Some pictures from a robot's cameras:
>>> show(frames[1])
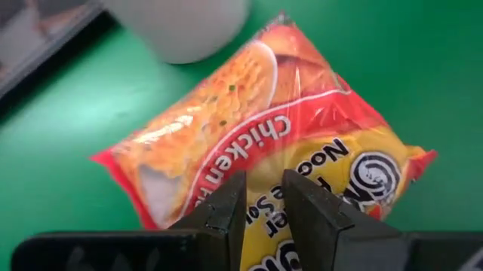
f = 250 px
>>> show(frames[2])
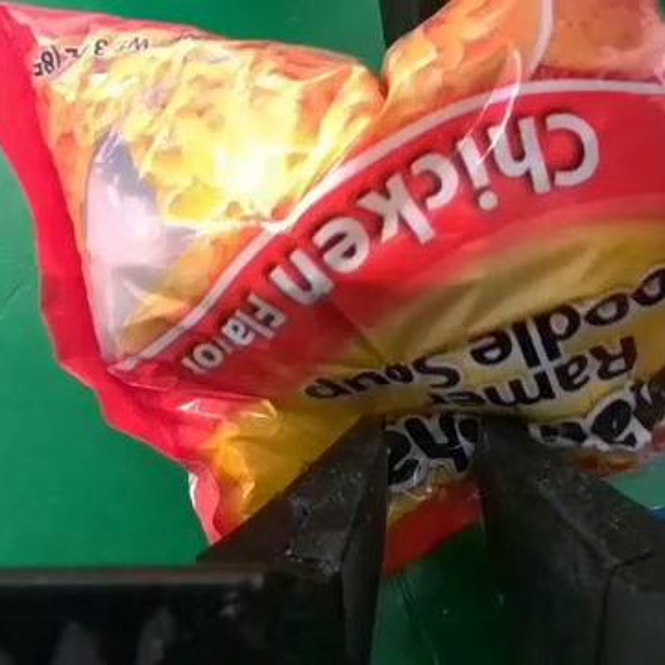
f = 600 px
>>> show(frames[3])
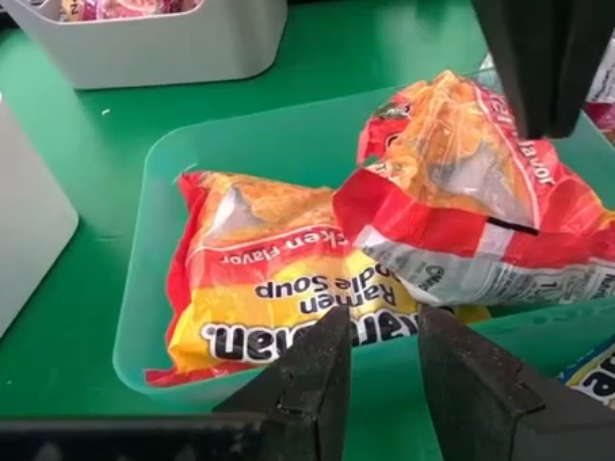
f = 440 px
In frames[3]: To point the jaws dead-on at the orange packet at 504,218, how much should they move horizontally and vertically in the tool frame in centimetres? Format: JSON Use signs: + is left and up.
{"left_cm": -3.5, "up_cm": 2.1}
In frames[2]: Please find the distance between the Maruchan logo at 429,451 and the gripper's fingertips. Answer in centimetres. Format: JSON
{"answer_cm": 1.1}
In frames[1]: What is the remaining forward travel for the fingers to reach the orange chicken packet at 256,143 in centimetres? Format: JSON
{"answer_cm": 0.6}
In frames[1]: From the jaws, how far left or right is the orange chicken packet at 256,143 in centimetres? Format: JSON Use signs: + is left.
{"left_cm": 0.4}
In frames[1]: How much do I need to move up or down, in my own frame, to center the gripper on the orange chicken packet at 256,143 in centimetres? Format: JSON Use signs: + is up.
{"up_cm": 1.5}
